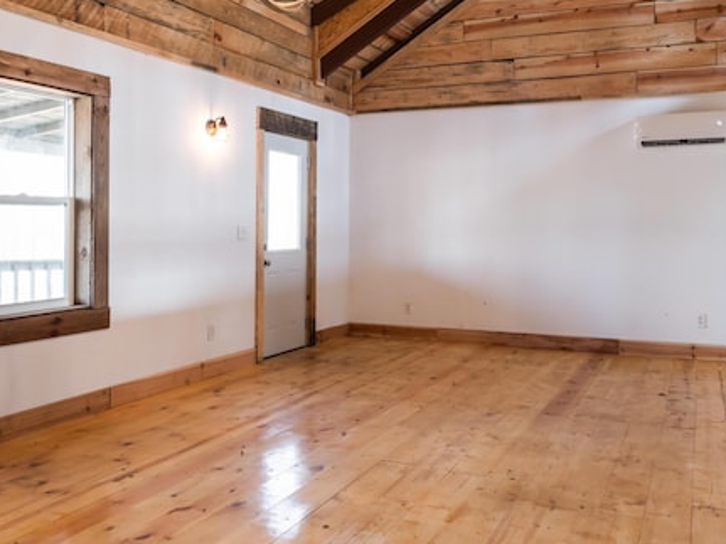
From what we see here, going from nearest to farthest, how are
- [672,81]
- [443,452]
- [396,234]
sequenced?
[443,452] → [672,81] → [396,234]

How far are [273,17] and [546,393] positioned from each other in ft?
12.8

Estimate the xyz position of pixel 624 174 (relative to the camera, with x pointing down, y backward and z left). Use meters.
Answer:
(-0.94, -6.52, -2.53)

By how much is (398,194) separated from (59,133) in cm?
389

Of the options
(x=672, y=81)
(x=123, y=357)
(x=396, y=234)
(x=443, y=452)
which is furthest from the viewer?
(x=396, y=234)

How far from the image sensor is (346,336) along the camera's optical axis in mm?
7672

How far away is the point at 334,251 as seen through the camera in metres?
7.51

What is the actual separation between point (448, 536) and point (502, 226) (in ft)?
15.5

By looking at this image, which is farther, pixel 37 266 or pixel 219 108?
pixel 219 108

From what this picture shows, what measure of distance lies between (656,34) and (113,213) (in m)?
5.08

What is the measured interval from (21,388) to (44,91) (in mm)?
1770

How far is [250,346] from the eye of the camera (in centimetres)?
599

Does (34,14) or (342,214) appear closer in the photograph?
(34,14)

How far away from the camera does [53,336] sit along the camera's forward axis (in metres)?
4.22

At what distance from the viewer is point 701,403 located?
4.75m

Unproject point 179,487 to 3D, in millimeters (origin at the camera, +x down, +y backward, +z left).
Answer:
(1002, -3272, 853)

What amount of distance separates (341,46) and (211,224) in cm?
241

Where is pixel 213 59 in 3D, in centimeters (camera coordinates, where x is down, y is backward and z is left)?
(-166, -536, 117)

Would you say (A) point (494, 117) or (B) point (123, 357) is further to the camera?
(A) point (494, 117)

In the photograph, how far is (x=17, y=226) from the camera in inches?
163

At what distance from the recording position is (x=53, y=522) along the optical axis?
9.48ft

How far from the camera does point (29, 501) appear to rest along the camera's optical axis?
10.2ft

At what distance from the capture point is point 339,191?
758 centimetres
